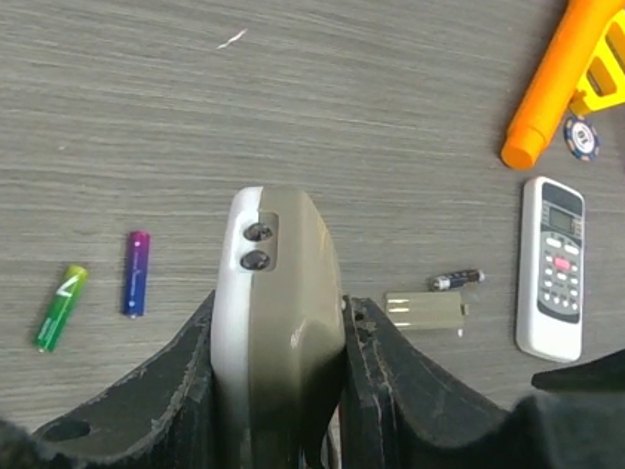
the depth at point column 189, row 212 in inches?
14.0 in
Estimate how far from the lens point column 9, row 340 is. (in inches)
11.7 in
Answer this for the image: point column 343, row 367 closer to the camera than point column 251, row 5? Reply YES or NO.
YES
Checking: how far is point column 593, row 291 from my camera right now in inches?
20.1 in
